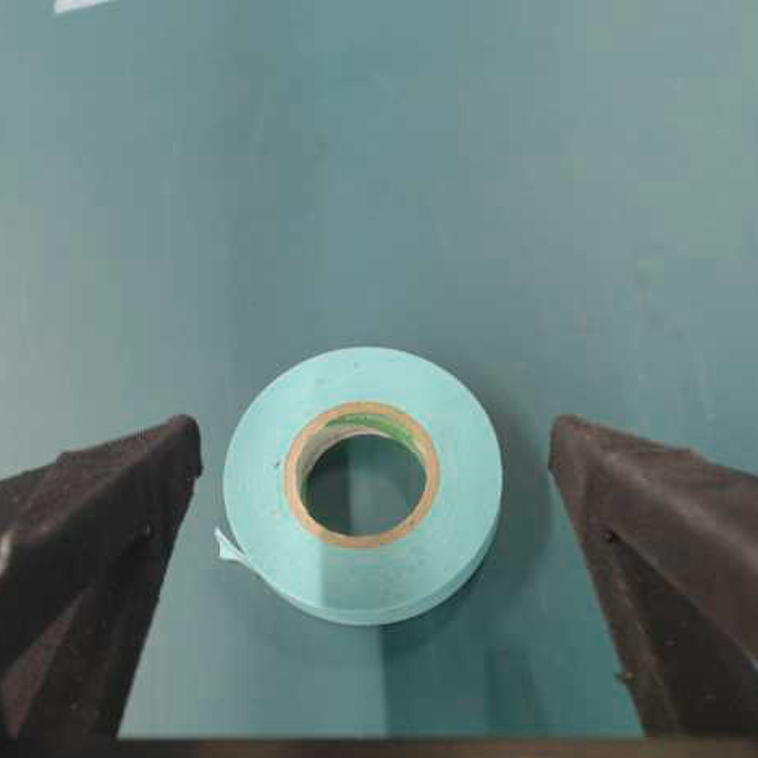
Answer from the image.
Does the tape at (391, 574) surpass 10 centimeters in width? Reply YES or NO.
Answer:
NO
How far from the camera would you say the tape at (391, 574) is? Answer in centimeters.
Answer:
19.2 centimeters
